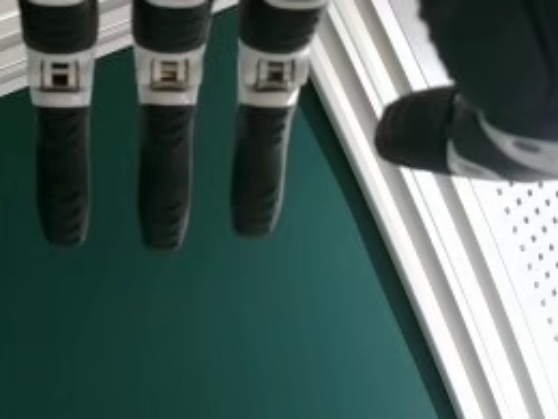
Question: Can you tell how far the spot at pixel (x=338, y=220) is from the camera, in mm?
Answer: 707

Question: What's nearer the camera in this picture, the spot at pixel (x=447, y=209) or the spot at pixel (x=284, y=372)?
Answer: spot at pixel (x=284, y=372)

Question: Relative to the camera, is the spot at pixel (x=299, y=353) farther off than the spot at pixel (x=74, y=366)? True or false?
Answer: true

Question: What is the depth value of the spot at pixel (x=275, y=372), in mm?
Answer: 635

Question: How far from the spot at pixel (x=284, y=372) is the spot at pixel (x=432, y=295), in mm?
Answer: 170

